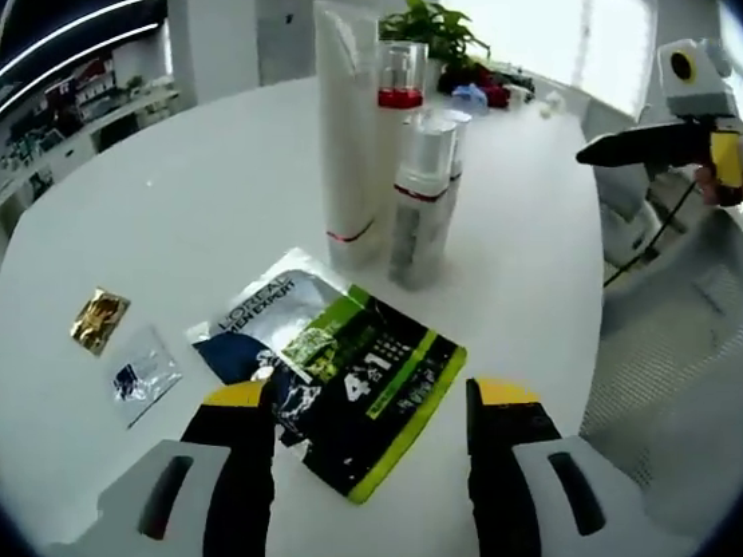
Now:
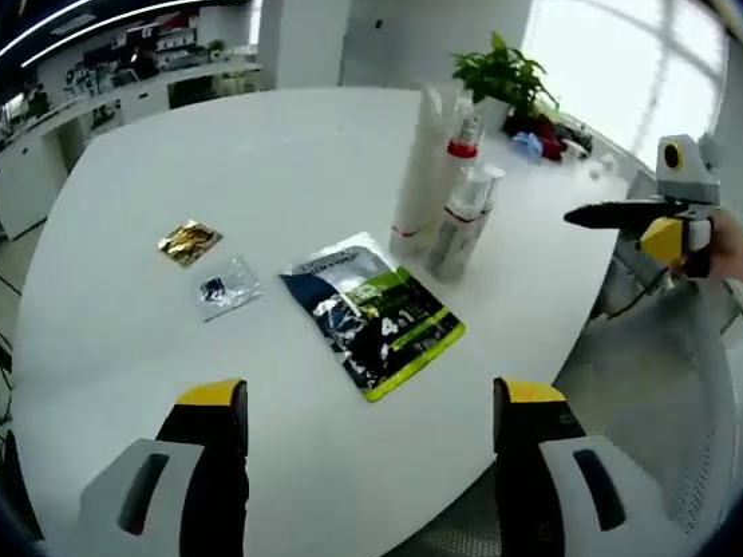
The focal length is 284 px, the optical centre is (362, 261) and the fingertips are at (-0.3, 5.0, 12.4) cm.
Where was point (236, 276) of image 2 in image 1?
[149, 357]
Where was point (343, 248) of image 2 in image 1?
[270, 279]
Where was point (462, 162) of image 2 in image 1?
[405, 113]
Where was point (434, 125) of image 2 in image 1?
[348, 67]
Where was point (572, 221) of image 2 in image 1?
[585, 162]
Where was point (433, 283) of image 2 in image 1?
[403, 297]
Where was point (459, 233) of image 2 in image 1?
[425, 218]
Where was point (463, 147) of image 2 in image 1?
[401, 94]
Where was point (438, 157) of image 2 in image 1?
[363, 114]
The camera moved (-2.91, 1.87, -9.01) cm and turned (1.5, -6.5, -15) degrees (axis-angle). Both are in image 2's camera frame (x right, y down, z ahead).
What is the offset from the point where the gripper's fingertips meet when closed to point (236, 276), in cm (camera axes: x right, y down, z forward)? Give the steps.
Match in image 1: (149, 357)
Lens distortion: too large to triangulate
Estimated depth ≈ 26.4 cm
Right of the camera ≈ -12.5 cm
Down from the camera ≈ 1.5 cm
Offset = (right, down, depth) - fingertips = (-12.5, 1.5, 26.4) - (-0.3, 5.0, 12.4) = (-12.2, -3.5, 14.0) cm
Between the fingers? no
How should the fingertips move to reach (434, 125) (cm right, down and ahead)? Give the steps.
Match in image 1: (348, 67)
Lens distortion: too large to triangulate
Estimated depth ≈ 21.0 cm
Right of the camera ≈ 6.0 cm
Down from the camera ≈ -11.2 cm
Offset = (right, down, depth) - fingertips = (6.0, -11.2, 21.0) - (-0.3, 5.0, 12.4) = (6.3, -16.2, 8.6) cm
Between the fingers? no
